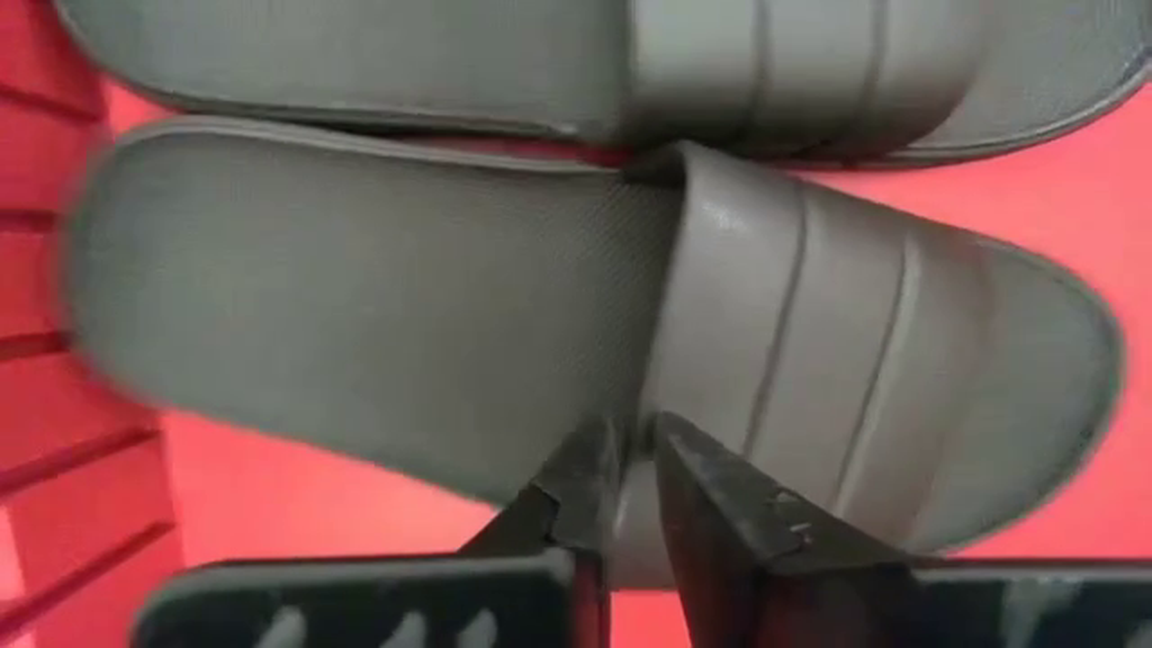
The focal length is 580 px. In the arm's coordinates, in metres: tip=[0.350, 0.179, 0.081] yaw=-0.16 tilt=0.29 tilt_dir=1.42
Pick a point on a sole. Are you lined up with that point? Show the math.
Sole: at (634, 472)
Where the gripper would land: (618, 389)
Offset right in the image: about 0.000 m
Offset up in the image: about -0.009 m
Image right, in the arm's axes = (cos(yaw), sin(yaw)) = (cos(-0.16), sin(-0.16)) = (0.987, -0.159)
Image up, in the arm's axes = (-sin(yaw), cos(yaw)) = (0.159, 0.987)
Move = offset right * image right + offset up * image up = 0.000 * (0.987, -0.159) + (-0.009) * (0.159, 0.987) = (-0.001, -0.009) m
Goal = tip + move = (0.350, 0.179) + (-0.001, -0.009) = (0.349, 0.170) m
Distance to move = sqrt((-0.001)^2 + (-0.009)^2) = 0.009 m
Lined up (within 0.02 m)? 0.009 < 0.02, so yes
